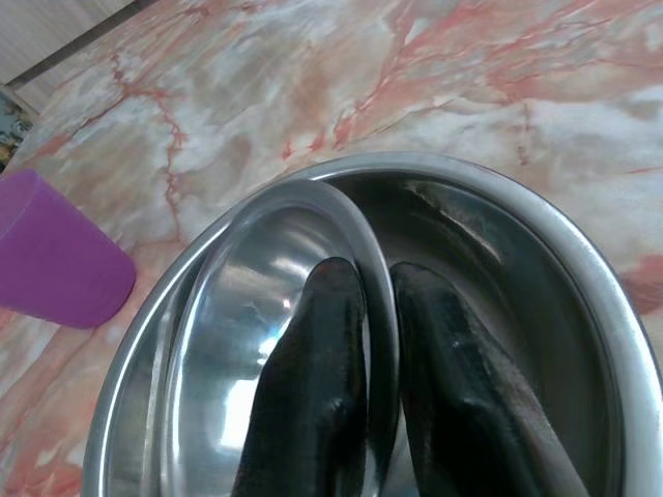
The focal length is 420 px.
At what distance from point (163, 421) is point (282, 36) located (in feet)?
1.126

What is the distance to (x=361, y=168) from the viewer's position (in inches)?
6.38

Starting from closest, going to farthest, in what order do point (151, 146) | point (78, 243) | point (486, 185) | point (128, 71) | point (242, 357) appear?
point (486, 185)
point (242, 357)
point (78, 243)
point (151, 146)
point (128, 71)

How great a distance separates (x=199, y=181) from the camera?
29.8 centimetres

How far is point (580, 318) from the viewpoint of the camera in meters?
0.101

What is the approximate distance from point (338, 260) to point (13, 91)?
3.846 feet

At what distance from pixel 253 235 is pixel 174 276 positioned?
44 mm

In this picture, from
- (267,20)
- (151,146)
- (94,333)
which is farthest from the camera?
(267,20)

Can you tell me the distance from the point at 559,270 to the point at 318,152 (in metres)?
0.173

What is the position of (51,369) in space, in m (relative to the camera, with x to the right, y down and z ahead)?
(-0.168, 0.073, 0.250)

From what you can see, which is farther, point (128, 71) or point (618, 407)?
point (128, 71)

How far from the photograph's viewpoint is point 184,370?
164 mm

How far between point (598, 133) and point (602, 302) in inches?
4.48

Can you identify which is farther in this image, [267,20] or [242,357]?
[267,20]

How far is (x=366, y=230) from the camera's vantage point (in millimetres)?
102

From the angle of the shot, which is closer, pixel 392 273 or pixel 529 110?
pixel 392 273

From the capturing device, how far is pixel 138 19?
26.89 inches

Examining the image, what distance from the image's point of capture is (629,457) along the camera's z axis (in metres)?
0.081

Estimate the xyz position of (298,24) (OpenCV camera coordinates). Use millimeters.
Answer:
(-31, -202, 382)

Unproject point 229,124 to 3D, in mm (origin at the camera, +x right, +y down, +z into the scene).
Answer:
(-81, -94, 328)

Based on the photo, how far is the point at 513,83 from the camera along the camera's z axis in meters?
0.218

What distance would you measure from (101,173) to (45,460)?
0.257 meters

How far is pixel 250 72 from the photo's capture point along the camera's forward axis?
0.367 m
